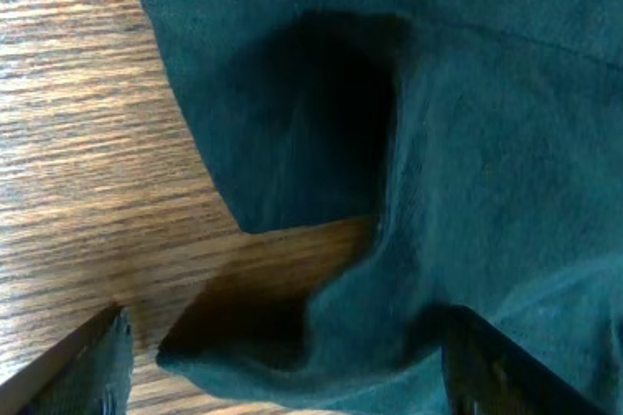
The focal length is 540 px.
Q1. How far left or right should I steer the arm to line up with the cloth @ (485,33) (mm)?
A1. 37 to the right

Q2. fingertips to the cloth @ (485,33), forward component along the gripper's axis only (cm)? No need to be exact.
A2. 3

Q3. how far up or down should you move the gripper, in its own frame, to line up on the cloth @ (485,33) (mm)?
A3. 46 up

